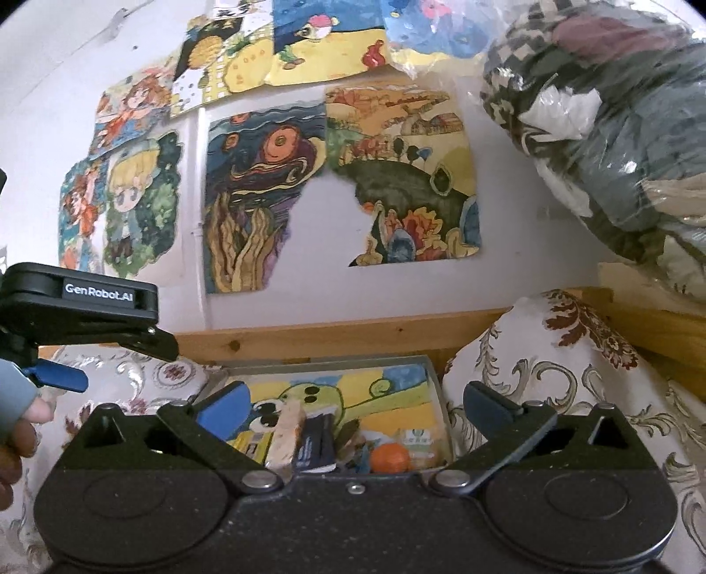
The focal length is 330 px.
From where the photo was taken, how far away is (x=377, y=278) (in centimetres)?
57.1

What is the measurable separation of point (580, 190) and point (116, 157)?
948 mm

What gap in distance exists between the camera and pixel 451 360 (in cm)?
46.1

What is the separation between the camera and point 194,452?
6.3 cm

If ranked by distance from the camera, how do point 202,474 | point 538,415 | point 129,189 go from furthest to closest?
point 129,189 → point 538,415 → point 202,474

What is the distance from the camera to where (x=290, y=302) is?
1.937 feet

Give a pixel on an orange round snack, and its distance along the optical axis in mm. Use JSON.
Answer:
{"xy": [388, 457], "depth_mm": 280}

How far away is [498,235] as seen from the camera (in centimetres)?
54.3

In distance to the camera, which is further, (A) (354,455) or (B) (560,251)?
(B) (560,251)

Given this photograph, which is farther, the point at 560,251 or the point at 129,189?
the point at 129,189

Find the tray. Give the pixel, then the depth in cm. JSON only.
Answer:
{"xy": [437, 389], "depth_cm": 41.8}

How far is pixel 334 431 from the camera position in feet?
1.20

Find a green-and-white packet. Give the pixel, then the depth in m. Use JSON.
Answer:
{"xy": [417, 439], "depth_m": 0.315}

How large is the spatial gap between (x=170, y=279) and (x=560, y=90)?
72.7cm

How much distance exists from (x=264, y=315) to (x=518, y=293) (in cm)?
46.7

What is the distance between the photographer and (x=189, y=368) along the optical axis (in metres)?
0.49

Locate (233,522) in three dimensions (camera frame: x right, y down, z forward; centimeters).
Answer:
(-2.0, 3.6, 4.3)

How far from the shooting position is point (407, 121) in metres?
0.54

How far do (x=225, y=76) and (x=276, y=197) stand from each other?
0.32 metres

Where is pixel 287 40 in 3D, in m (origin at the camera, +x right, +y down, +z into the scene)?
(-0.150, -0.568, 0.531)
